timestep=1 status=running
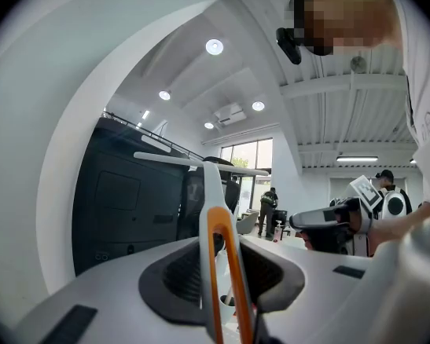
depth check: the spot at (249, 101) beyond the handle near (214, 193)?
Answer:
Yes
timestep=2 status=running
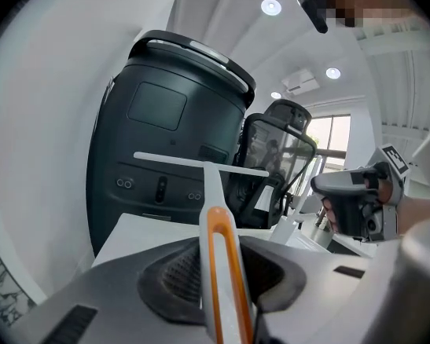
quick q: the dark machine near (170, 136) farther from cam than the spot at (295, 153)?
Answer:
No
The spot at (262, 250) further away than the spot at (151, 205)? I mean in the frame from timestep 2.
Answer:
No
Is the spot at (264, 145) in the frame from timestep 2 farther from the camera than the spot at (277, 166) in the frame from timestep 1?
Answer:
No
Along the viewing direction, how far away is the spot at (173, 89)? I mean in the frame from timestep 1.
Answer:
13.8 feet
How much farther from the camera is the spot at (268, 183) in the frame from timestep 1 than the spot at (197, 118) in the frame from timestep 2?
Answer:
15.1 feet
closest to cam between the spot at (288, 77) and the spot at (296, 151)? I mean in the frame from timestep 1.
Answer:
The spot at (288, 77)
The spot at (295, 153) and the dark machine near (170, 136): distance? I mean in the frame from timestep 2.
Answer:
2.2 feet
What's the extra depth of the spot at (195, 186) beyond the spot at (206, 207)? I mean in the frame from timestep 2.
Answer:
1.0 feet
